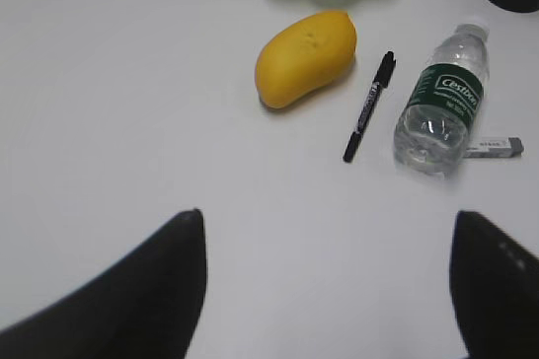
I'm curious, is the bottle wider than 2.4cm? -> yes
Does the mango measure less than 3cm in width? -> no
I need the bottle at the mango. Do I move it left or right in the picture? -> left
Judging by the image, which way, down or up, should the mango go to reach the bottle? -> down
